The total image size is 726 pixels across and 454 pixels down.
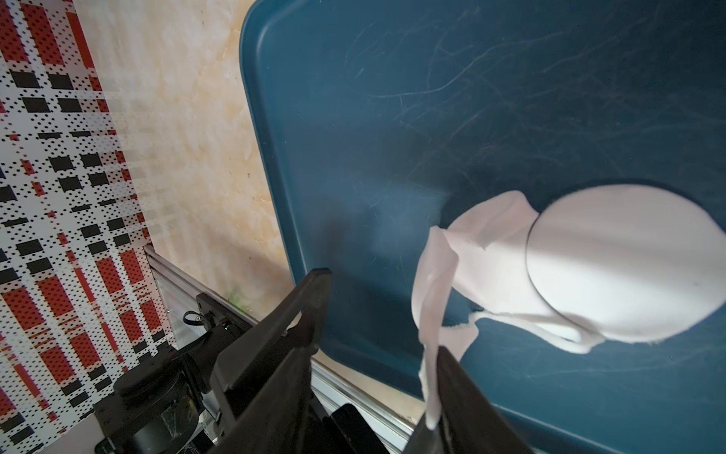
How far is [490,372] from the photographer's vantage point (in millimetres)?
162

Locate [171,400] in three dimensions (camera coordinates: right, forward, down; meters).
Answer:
(-0.198, 0.258, 0.169)

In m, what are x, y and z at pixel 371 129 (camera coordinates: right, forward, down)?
(0.004, 0.155, -0.053)

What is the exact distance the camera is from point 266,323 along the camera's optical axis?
0.150 meters

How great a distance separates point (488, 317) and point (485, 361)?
1.43 inches

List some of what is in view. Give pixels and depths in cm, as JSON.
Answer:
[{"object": "round white dumpling wrapper", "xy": [628, 267], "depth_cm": 10.6}, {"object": "blue tray", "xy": [393, 118], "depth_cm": 14.5}]

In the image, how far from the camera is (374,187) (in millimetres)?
166

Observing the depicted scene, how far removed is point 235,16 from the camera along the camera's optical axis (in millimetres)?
193

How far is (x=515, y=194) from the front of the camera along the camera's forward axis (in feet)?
0.399

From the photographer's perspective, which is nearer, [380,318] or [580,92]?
[580,92]

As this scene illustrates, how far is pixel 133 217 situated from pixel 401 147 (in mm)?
558

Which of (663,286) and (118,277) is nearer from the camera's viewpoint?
(663,286)

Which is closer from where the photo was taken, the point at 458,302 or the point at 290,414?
the point at 290,414

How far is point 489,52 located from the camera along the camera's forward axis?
0.113 metres

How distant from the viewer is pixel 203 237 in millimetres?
337

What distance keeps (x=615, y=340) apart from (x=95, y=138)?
65.8 centimetres

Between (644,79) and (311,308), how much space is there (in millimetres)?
184

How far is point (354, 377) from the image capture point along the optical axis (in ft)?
0.833
